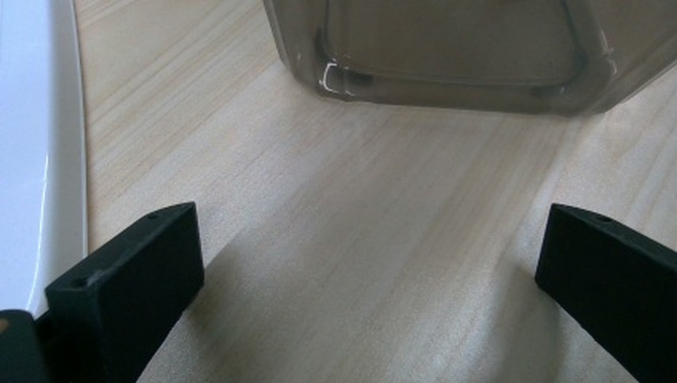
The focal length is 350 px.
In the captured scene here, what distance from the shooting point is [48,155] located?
113mm

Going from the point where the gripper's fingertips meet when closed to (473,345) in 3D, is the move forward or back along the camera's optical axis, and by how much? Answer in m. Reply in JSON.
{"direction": "back", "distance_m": 0.023}

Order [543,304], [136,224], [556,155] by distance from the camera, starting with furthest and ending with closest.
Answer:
[556,155] → [543,304] → [136,224]

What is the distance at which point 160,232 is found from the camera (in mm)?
69

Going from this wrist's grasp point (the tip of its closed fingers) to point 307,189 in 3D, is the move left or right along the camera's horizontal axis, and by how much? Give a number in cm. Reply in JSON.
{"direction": "left", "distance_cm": 2.0}

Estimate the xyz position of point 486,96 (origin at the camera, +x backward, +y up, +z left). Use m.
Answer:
(-0.128, 0.035, -0.055)

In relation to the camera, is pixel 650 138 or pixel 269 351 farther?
pixel 650 138

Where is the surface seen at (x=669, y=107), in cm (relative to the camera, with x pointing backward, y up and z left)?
(-12.6, 3.0, -12.2)

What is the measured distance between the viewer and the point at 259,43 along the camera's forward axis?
0.141 meters

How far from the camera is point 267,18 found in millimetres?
149

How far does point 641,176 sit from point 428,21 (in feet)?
0.320

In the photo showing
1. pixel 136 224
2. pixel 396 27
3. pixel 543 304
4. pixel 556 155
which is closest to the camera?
pixel 136 224

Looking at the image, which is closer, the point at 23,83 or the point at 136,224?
the point at 136,224

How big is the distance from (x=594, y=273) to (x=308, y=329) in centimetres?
6.6

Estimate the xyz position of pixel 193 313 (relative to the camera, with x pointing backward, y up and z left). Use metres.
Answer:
(-0.093, -0.033, 0.038)

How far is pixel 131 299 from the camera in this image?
2.37 inches

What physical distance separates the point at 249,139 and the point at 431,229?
0.067 metres

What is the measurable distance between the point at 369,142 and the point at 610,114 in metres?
0.089

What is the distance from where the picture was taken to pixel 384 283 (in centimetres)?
9.6

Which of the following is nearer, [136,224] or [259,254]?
[136,224]

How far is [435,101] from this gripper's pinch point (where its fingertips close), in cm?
4.9

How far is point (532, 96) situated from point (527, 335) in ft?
0.280

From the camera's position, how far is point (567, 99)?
12.7 cm

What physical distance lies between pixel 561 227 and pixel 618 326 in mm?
22

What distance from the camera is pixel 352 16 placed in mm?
149

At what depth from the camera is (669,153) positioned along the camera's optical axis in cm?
11.6

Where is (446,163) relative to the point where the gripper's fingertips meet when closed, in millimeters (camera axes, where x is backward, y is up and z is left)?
(-2, 16, -26)
